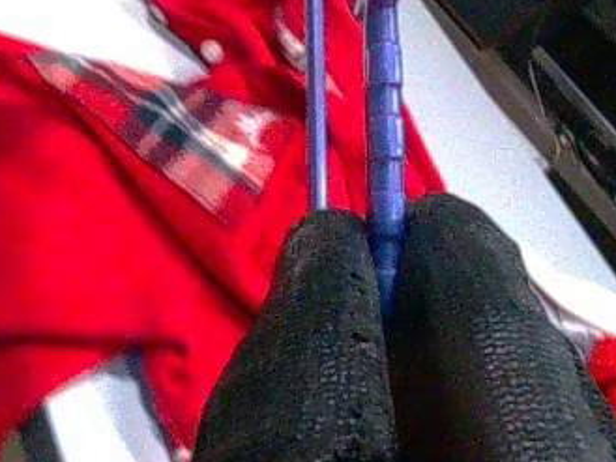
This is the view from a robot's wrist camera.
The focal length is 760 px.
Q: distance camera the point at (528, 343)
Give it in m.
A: 0.067m
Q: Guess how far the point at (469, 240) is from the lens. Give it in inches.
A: 3.2in
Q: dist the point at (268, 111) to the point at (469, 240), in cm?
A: 26.1cm
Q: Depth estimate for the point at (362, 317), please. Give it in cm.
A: 7.2cm
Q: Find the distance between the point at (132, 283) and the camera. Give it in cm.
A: 24.6cm
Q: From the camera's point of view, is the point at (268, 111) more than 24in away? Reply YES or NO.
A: NO
